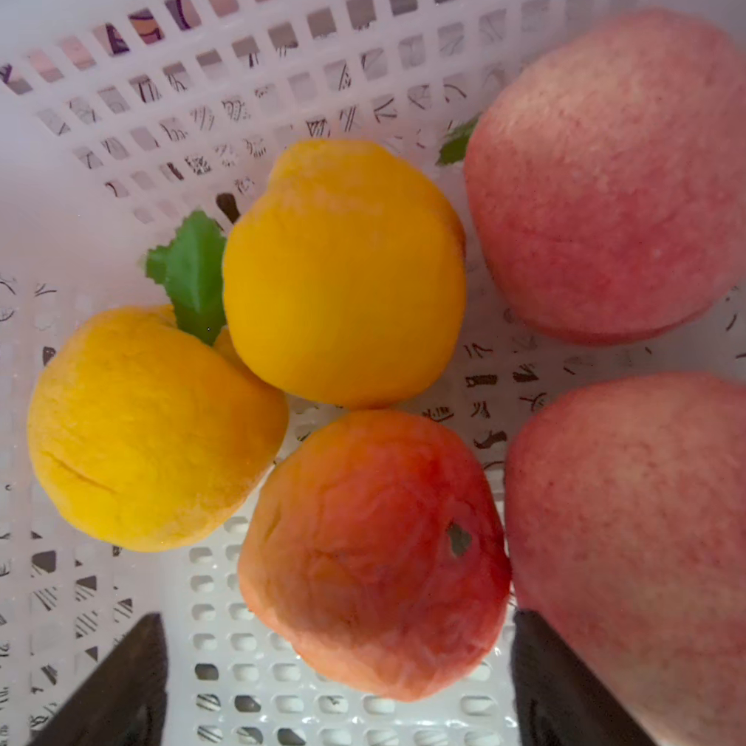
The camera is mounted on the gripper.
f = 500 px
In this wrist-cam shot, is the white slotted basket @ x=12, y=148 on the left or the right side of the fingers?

From what I can see, left.

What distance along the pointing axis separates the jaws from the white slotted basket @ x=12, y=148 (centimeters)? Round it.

10 cm in the pointing direction.

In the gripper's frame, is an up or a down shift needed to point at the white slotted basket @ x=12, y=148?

It's up in the gripper's frame.

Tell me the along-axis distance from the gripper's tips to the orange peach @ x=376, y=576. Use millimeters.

Around 14 mm forward.

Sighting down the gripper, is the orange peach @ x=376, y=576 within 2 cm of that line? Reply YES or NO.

YES

